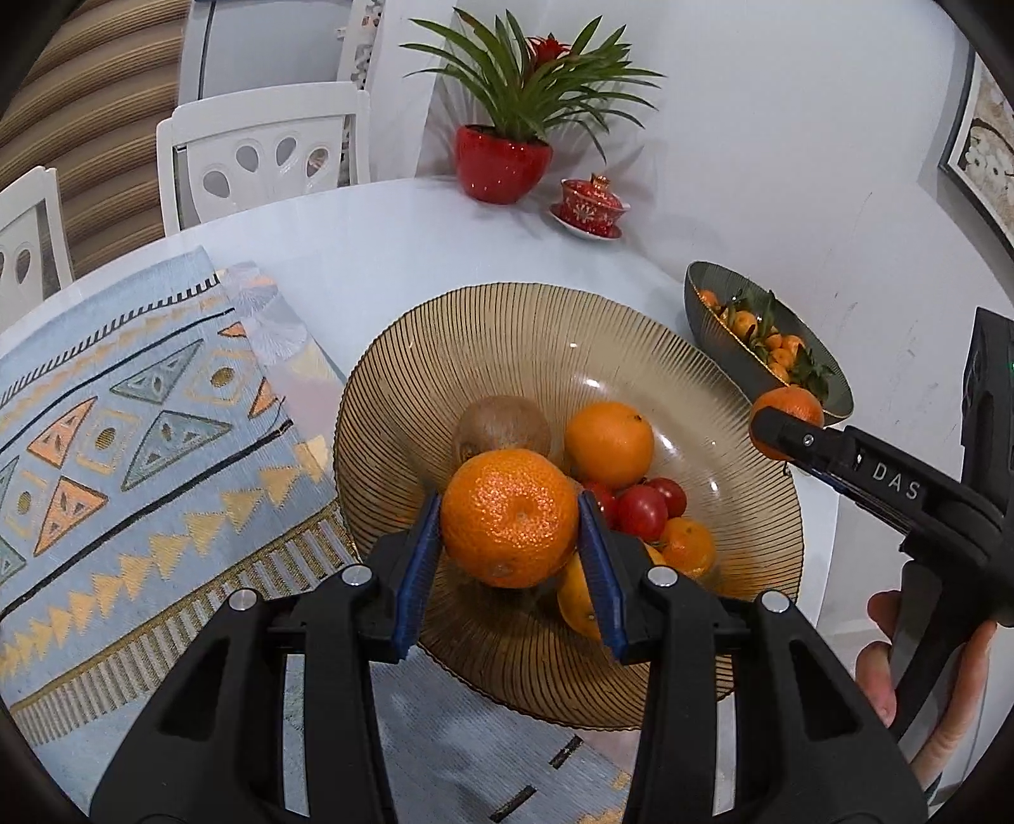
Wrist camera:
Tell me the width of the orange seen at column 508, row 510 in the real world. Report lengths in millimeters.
40
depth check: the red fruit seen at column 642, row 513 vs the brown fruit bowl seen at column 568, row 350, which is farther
brown fruit bowl
